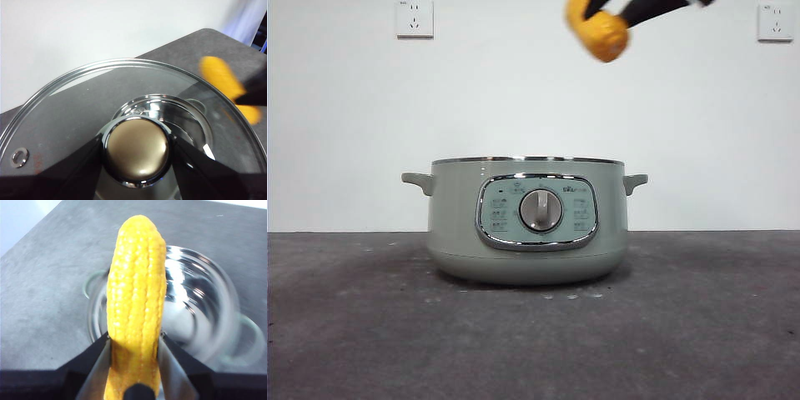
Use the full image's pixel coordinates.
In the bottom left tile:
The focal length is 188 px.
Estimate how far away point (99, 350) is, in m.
0.10
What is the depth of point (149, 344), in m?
0.11
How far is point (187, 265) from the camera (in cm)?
32.2
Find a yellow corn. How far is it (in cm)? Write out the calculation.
Pixel: (135, 304)
Edges: (107, 306), (162, 308)
Apparent size = sqrt((162 - 107)^2 + (308 - 306)^2) = 55 px
Real size: about 3.3 cm
Depth = focal length * real size / apparent size = 188 * 3.3 / 55 = 11.3 cm
